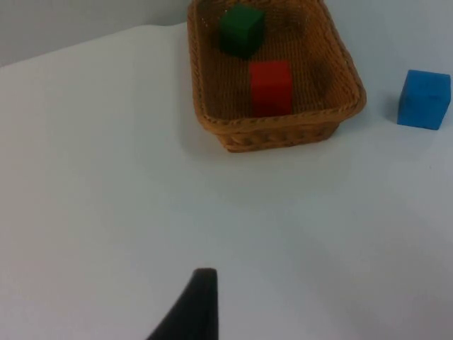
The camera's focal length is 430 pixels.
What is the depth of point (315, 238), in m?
0.453
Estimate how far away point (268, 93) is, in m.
0.525
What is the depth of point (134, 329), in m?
0.402
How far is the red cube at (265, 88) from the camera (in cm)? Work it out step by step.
Physical span ≈ 5.1 cm
Edge pixels: (250, 89), (292, 87)
Span in pixels = √((292 − 250)² + (89 − 87)²) = 42 px
Distance = focal length × physical span ÷ span in pixels = 430 × 5.1 ÷ 42 = 52.2 cm
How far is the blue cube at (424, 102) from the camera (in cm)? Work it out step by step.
Physical span ≈ 6.7 cm
Edge pixels: (421, 127), (428, 72)
Span in pixels = √((428 − 421)² + (127 − 72)²) = 55 px
Distance = focal length × physical span ÷ span in pixels = 430 × 6.7 ÷ 55 = 52.4 cm
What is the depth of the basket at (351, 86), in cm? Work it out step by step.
Physical span ≈ 19.7 cm
Edge pixels: (191, 78), (354, 64)
Span in pixels = √((354 − 191)² + (78 − 64)²) = 164 px
Distance = focal length × physical span ÷ span in pixels = 430 × 19.7 ÷ 164 = 51.7 cm
